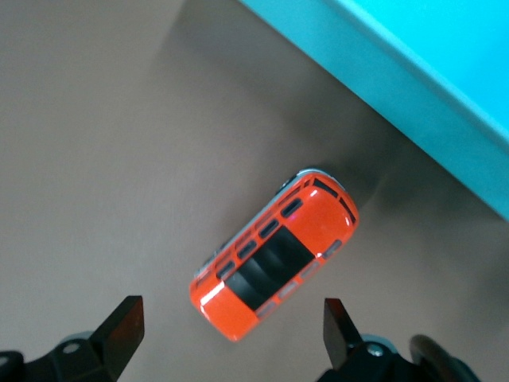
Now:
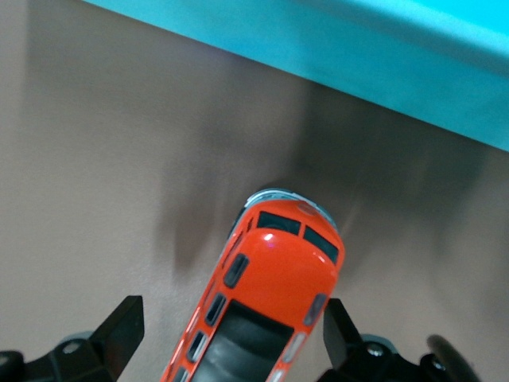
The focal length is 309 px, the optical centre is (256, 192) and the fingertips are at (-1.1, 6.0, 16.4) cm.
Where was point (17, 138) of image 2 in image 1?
[145, 77]
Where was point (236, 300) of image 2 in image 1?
[285, 227]
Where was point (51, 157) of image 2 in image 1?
[165, 98]
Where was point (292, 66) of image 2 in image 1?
[363, 91]
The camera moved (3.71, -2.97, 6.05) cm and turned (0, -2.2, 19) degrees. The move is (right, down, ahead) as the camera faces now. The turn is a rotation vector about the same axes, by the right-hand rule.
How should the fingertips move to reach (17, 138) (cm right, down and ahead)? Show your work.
Match in image 1: (145, 77)
Lens distortion: small
Corrected for the turn = (145, 77) rotated by (0, 2.2, -19) degrees = (127, 119)
Parallax in x = 127 - 17 = 110 px
Pixels from centre = 127 - 256 = -129 px
Depth = (focal length * move right - pixels from centre * move ahead) / parallax = (309 * 3.71 - (-129) * 6.05) / 110 = (1146.39 - (-780.45)) / 110 = 1926.84 / 110 = 17.5 cm
Right of the camera ≈ -13.7 cm
Down from the camera ≈ -3.1 cm
Offset = (right, down, depth) - fingertips = (-13.7, -3.1, 17.5) - (-1.1, 6.0, 16.4) = (-12.6, -9.1, 1.1) cm
If I closed now, would that point be between the fingertips? no
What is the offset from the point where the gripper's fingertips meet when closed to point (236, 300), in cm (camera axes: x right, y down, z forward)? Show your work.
Match in image 1: (285, 227)
Lens distortion: small
Corrected for the turn = (285, 227) rotated by (0, 2.2, -19) degrees = (307, 214)
Parallax in y = 214 - 300 = -86 px
Pixels from centre = 214 - 192 = 22 px
Depth = (focal length * move down - pixels from centre * move ahead) / parallax = (309 * (-2.97) - 22 * 6.05) / (-86) = (-917.73 - 133.1) / (-86) = -1050.83 / (-86) = 12.2 cm
Right of the camera = (x - centre x) * depth / focal length = (236 - 256) * 12.2 / 309 = -0.8 cm
Down from the camera = (y - centre y) * depth / focal length = (300 - 192) * 12.2 / 309 = 4.3 cm
Offset = (right, down, depth) - fingertips = (-0.8, 4.3, 12.2) - (-1.1, 6.0, 16.4) = (0.3, -1.7, -4.2) cm
If I closed now, would that point be between the fingertips? no
